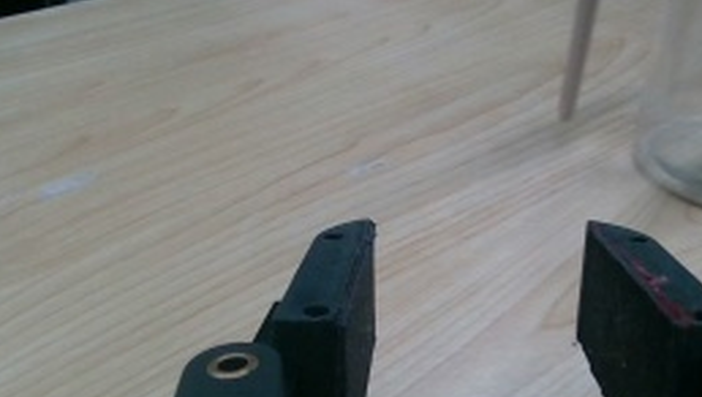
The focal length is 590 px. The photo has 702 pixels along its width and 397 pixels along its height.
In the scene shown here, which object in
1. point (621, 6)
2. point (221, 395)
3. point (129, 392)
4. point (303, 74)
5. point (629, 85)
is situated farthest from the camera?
point (621, 6)

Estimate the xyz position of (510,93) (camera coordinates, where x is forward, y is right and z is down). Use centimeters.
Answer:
(29.2, 8.0, -5.2)

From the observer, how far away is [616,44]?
0.329m

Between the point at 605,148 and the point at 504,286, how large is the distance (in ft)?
0.320

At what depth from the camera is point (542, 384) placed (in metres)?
0.151

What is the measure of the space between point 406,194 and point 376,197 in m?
0.012

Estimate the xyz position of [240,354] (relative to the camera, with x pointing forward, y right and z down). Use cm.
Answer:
(7.2, -1.3, 1.9)

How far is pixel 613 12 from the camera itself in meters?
0.372

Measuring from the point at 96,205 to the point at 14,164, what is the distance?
0.205 feet

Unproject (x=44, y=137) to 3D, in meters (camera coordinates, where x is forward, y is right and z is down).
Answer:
(0.303, -0.145, -0.028)

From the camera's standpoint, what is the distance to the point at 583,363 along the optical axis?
0.155 metres

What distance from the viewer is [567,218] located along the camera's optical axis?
0.206 m

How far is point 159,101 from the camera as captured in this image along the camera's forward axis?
1.062 feet

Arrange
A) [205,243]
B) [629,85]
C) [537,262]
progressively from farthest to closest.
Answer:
[629,85], [205,243], [537,262]

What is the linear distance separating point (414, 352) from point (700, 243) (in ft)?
0.350

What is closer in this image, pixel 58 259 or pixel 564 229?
pixel 564 229

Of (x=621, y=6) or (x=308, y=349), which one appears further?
(x=621, y=6)

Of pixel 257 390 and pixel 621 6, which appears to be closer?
pixel 257 390

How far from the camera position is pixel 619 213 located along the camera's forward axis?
20.5 cm

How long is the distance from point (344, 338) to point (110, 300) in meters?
0.150

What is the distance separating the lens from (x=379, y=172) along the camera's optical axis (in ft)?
0.807

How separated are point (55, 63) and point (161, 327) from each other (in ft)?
0.846

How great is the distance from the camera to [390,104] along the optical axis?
0.296 m
